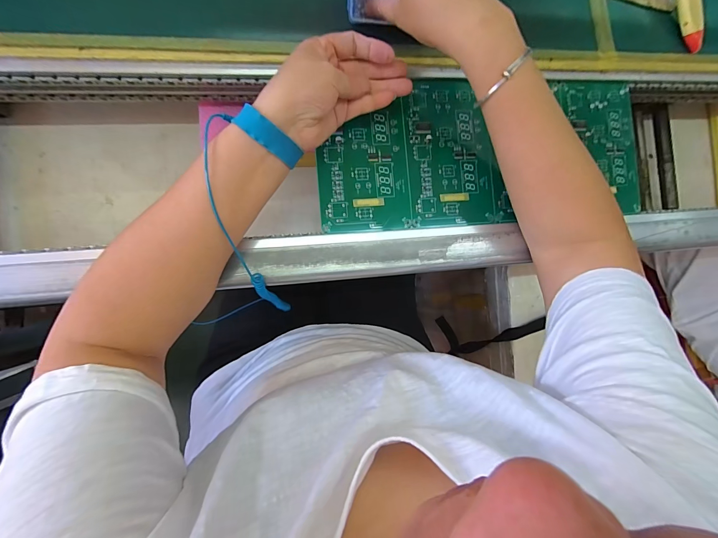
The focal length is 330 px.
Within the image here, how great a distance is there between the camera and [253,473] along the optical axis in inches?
8.78

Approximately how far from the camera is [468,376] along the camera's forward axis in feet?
1.029

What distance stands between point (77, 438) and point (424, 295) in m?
0.948

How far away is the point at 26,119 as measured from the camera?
16.57 inches

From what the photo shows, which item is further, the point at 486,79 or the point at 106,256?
the point at 486,79

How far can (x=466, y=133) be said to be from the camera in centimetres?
39.1

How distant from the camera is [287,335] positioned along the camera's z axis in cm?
47.8

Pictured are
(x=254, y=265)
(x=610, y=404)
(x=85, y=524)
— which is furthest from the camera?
(x=254, y=265)

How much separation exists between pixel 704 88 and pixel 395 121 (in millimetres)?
485

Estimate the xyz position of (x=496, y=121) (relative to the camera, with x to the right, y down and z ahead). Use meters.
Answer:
(0.129, -0.138, 0.308)

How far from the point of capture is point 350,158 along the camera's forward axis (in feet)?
1.198

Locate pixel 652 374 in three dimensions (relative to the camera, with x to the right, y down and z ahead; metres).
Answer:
(0.201, 0.073, 0.225)

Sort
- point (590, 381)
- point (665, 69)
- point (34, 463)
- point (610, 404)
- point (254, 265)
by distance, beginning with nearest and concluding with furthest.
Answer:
point (34, 463), point (610, 404), point (590, 381), point (254, 265), point (665, 69)

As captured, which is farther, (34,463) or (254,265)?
(254,265)

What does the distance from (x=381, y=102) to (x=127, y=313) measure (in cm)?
29.3

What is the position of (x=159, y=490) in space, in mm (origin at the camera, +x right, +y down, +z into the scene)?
(-119, 132, 196)

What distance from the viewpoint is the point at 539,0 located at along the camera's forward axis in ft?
1.461

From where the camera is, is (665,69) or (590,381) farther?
(665,69)

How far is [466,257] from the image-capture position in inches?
14.62

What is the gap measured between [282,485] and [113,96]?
1.389ft

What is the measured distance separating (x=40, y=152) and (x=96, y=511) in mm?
441

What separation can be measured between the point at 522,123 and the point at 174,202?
30.1 cm

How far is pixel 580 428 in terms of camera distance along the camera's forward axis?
222 millimetres
